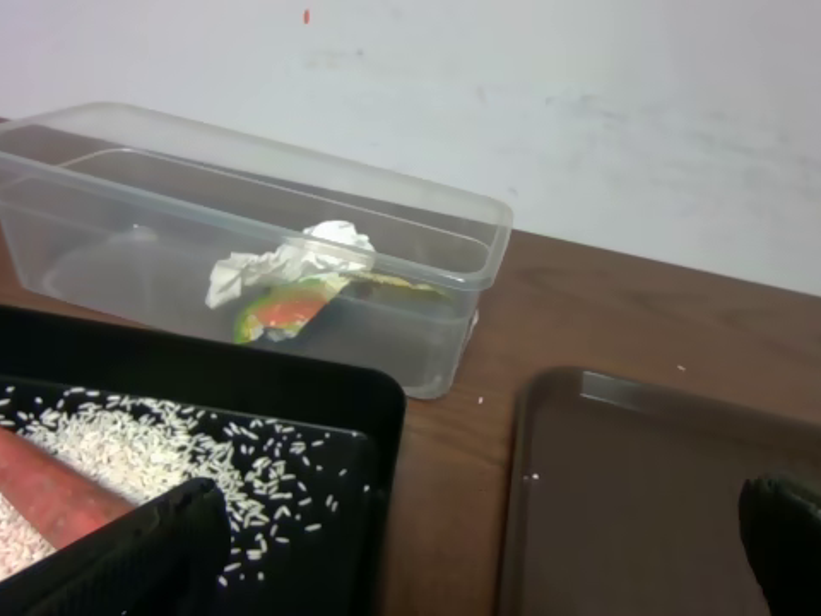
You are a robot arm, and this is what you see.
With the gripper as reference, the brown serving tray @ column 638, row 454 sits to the right.
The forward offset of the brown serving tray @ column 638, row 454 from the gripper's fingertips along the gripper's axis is 0.206 meters.
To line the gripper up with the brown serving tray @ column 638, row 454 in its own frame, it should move 0.100 meters right and 0.166 meters down.
